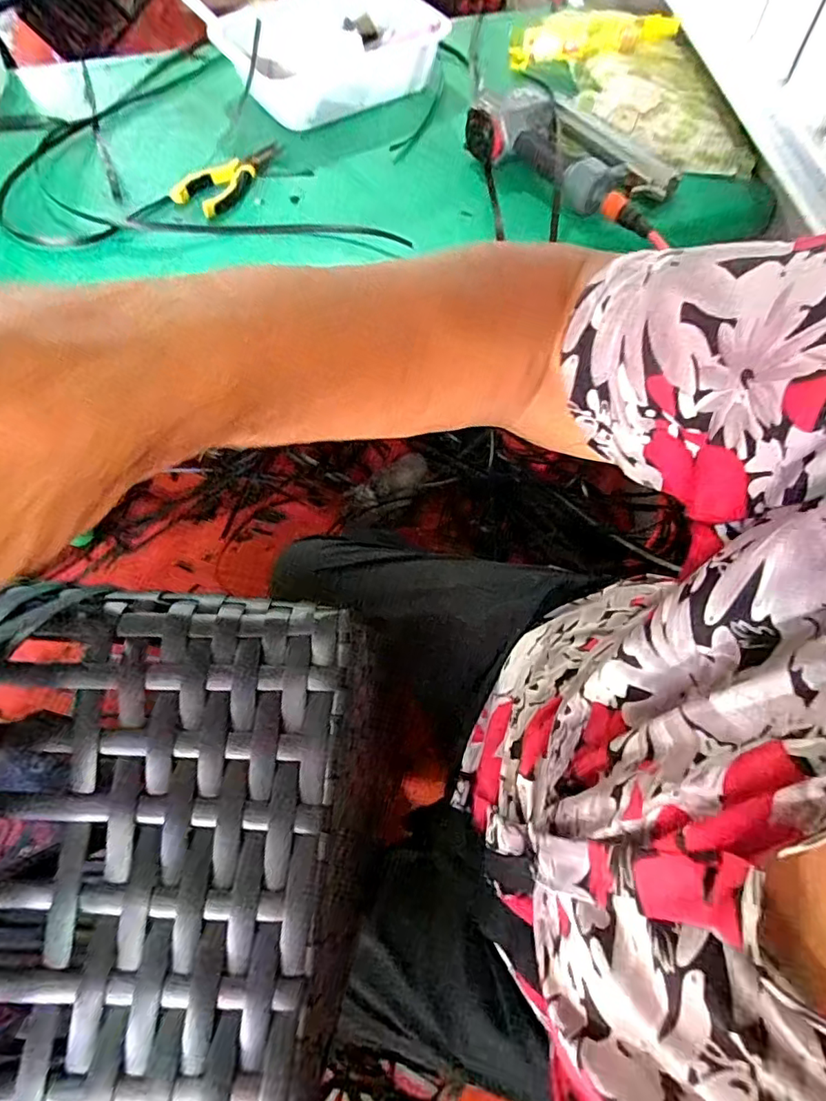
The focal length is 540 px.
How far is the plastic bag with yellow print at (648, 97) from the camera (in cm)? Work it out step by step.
Opposite edges: (552, 14), (748, 178)
Physical size across the line of sight ≈ 32.8 cm
Size in pixels = √((748 - 552)² + (178 - 14)²) = 256 px
Distance from the camera = focal length × physical size / size in pixels = 540 × 32.8 / 256 = 69.2 cm
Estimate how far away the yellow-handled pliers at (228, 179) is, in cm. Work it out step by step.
Opposite edges: (168, 196), (276, 152)
Physical size across the line of sight ≈ 14.4 cm
Size in pixels = √((276 - 168)² + (196 - 152)²) = 117 px
Distance from the camera = focal length × physical size / size in pixels = 540 × 14.4 / 117 = 66.5 cm
